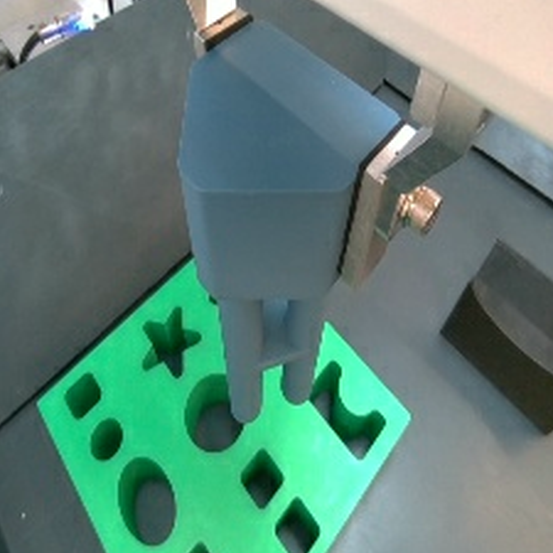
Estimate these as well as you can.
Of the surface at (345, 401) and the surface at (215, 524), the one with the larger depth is the surface at (345, 401).
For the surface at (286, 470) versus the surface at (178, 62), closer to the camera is the surface at (286, 470).
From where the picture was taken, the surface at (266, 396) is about 336mm away.
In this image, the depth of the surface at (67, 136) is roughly 363mm.
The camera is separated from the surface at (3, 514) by 331mm.
